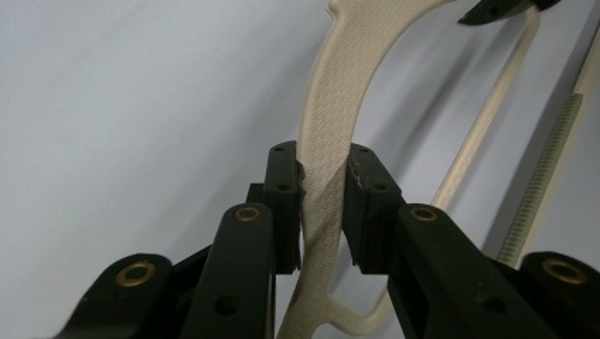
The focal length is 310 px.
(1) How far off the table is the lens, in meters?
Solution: The camera is at 0.146 m.
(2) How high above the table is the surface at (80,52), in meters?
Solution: It's 0.000 m up.
